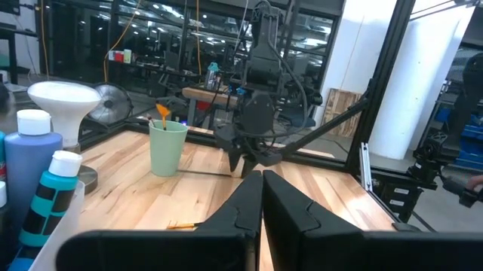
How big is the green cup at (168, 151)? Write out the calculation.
Physical size ≈ 12.1 cm
Endpoints: (168, 121), (168, 175)
Size in the image = 175 - 121 = 54 px
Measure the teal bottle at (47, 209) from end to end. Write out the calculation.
Physical size ≈ 10.2 cm
Endpoints: (34, 246), (69, 152)
Size in the image = √((69 - 34)² + (246 - 152)²) = 100 px
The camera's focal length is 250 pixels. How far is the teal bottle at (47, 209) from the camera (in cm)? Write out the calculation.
Depth = focal length · physical size / size in the image = 250 · 10.2 / 100 = 25.5 cm
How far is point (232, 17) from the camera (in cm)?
411.7
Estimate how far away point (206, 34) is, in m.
4.126
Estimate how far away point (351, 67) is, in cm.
436.4
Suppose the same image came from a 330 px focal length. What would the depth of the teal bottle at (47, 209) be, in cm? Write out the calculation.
Depth = focal length · physical size / size in the image = 330 · 10.2 / 100 = 33.7 cm
